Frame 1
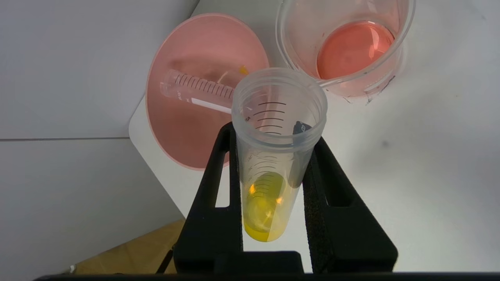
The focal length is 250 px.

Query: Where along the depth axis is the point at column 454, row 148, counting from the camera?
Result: The picture puts the point at column 454, row 148 at a depth of 209 millimetres.
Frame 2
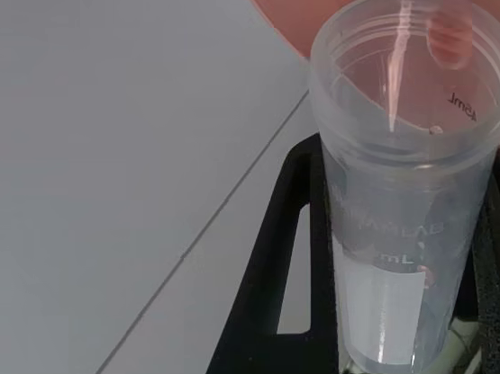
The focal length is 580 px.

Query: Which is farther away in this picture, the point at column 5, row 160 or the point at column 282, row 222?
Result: Of the point at column 5, row 160 and the point at column 282, row 222, the one farther from the camera is the point at column 5, row 160.
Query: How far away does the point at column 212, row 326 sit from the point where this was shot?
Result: The z-distance from the camera to the point at column 212, row 326 is 472 millimetres.
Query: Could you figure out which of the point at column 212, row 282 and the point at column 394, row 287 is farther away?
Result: Measured from the camera, the farther of the point at column 212, row 282 and the point at column 394, row 287 is the point at column 212, row 282.
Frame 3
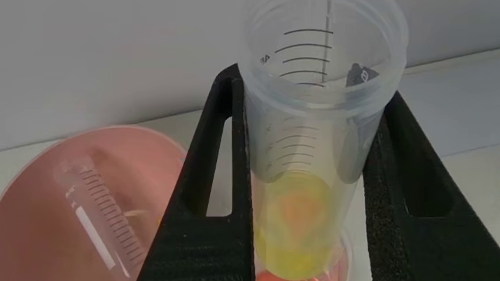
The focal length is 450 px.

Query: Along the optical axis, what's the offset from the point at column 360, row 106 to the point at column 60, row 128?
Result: How much farther the point at column 60, row 128 is than the point at column 360, row 106 from the camera: 357 millimetres.
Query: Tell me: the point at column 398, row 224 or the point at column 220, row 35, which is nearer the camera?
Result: The nearer to the camera, of the point at column 398, row 224 and the point at column 220, row 35, is the point at column 398, row 224.
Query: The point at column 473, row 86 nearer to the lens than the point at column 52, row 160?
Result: No.
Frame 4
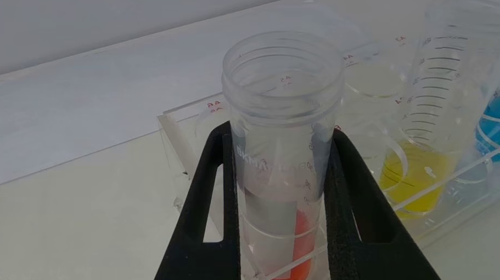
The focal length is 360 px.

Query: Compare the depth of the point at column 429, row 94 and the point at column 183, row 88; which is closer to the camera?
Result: Of the point at column 429, row 94 and the point at column 183, row 88, nearest the camera position is the point at column 429, row 94.
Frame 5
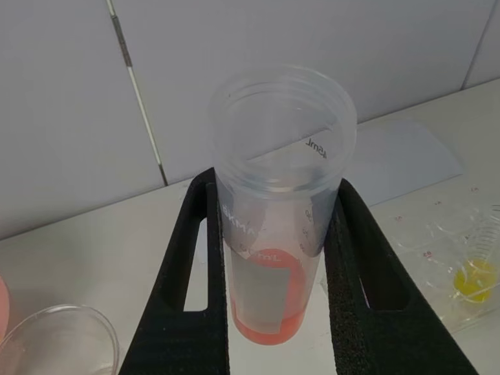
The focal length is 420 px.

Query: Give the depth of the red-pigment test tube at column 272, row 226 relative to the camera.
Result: The red-pigment test tube at column 272, row 226 has a depth from the camera of 102 millimetres.
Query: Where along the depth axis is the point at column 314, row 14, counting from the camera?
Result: Along the camera's viewing axis, the point at column 314, row 14 is 394 millimetres out.
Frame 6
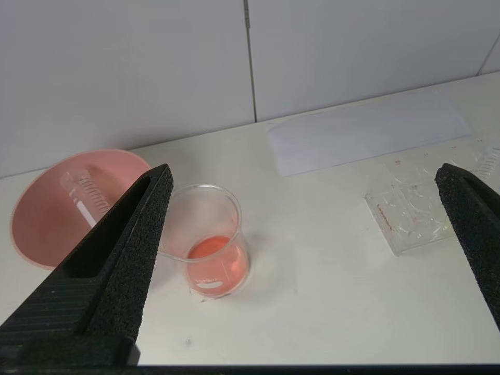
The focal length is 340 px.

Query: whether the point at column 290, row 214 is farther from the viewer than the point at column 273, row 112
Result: No.
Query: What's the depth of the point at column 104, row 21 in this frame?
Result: The z-distance from the camera to the point at column 104, row 21 is 361 millimetres.
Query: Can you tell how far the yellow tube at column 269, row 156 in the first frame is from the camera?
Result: Looking through the camera, the yellow tube at column 269, row 156 in the first frame is about 94 millimetres away.
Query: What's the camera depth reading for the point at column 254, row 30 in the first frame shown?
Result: The range from the camera to the point at column 254, row 30 in the first frame shown is 297 millimetres.
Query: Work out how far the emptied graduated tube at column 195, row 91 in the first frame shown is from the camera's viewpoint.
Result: Relative to the camera, the emptied graduated tube at column 195, row 91 in the first frame shown sits at a depth of 266 millimetres.
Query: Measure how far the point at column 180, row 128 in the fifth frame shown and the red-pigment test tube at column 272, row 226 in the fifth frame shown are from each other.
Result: A straight line from the point at column 180, row 128 in the fifth frame shown to the red-pigment test tube at column 272, row 226 in the fifth frame shown would be 342 millimetres long.
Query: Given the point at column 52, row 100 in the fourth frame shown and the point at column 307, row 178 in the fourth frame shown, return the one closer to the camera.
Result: Between the point at column 52, row 100 in the fourth frame shown and the point at column 307, row 178 in the fourth frame shown, the one closer to the camera is the point at column 307, row 178 in the fourth frame shown.
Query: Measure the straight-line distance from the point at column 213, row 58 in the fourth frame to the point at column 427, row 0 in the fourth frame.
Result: The point at column 213, row 58 in the fourth frame and the point at column 427, row 0 in the fourth frame are 234 millimetres apart.
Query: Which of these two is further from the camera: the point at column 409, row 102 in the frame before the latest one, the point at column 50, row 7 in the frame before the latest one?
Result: Of the two, the point at column 409, row 102 in the frame before the latest one and the point at column 50, row 7 in the frame before the latest one, the farther is the point at column 409, row 102 in the frame before the latest one.
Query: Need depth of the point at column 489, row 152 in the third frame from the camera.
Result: The distance from the camera to the point at column 489, row 152 in the third frame comes out to 407 millimetres.
